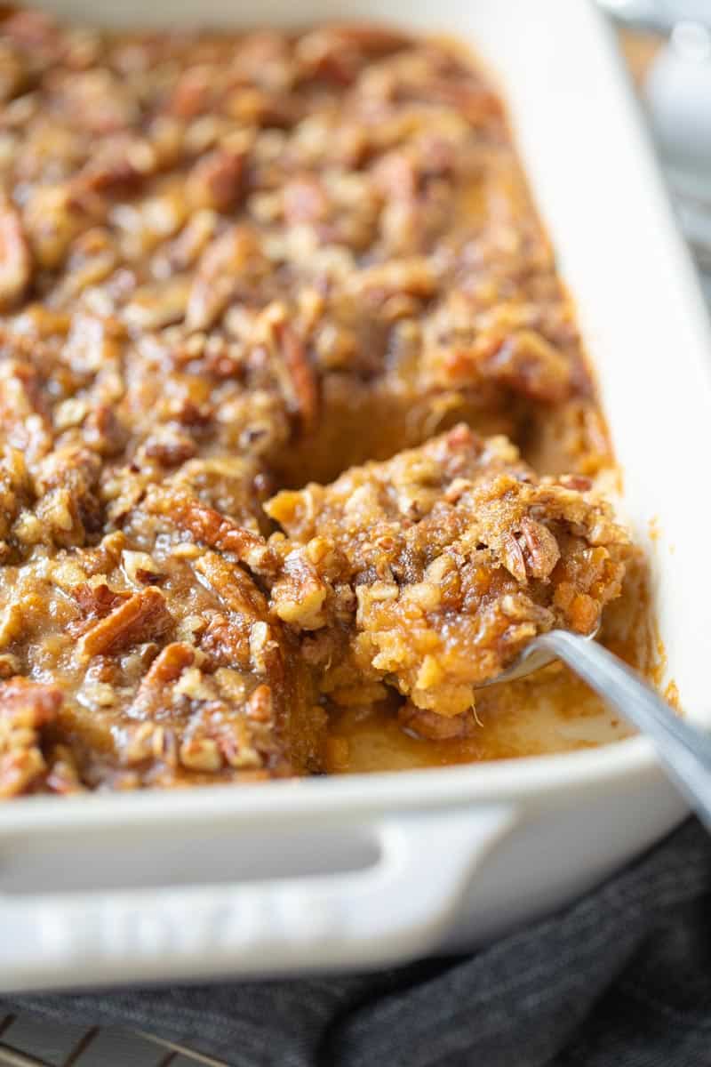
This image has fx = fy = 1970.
Where along the depth axis is the chopped pecan near [210, 527], counting from the camera? [metres] No need to be exact. -> 0.37 metres
Which one is closer up, the surface at [10, 853] or the surface at [71, 383]? -> The surface at [10, 853]
distance from the chopped pecan near [210, 527] to the surface at [214, 369]? [metres] No need to be exact. -> 0.05 metres
Is the surface at [214, 369] at a shallower depth than the surface at [486, 907]? Yes or no? -> No
